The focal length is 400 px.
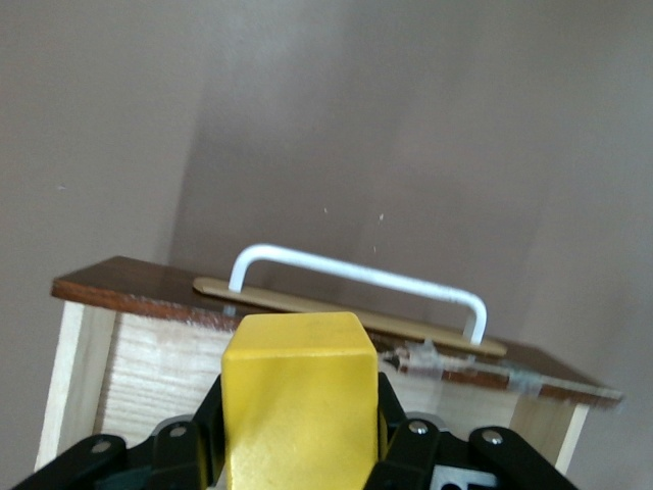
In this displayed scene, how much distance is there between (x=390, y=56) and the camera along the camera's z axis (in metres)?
0.356

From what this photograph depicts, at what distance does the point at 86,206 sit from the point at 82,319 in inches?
7.31

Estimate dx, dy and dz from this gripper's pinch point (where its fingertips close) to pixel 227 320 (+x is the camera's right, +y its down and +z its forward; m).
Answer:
(-0.040, -0.023, 0.034)

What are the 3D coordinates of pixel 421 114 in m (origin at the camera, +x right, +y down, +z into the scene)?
(0.087, -0.124, 0.370)

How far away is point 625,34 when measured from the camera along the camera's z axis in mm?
377

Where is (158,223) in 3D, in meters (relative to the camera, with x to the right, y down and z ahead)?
(-0.156, -0.022, 0.360)

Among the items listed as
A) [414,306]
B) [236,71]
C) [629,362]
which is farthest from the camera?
[629,362]

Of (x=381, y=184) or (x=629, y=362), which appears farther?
(x=629, y=362)

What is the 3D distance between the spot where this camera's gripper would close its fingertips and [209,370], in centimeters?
13.0

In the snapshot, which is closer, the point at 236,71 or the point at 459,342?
the point at 459,342

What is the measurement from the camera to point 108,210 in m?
0.352

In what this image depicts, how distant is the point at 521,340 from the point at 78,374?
41.4cm

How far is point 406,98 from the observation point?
36.5 centimetres

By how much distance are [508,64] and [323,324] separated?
0.341 m

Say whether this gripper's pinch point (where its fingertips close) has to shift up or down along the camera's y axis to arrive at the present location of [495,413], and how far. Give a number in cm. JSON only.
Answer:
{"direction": "down", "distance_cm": 6.8}

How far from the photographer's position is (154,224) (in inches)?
14.17

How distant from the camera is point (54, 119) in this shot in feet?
1.093

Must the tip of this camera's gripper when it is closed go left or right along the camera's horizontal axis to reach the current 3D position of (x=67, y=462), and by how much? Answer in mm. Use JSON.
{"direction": "left", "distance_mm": 55}

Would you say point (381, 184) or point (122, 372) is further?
point (381, 184)

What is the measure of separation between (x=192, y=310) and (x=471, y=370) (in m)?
0.155

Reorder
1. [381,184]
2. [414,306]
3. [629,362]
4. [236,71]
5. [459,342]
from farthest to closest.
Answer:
[629,362] > [414,306] > [381,184] > [236,71] > [459,342]

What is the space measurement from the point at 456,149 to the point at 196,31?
0.257 metres

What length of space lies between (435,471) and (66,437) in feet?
0.726

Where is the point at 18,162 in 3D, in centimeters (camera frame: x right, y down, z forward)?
(-26.6, -7.2, 33.5)

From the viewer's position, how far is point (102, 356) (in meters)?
0.249

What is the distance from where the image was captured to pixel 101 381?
0.258m

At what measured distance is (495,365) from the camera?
0.233 m
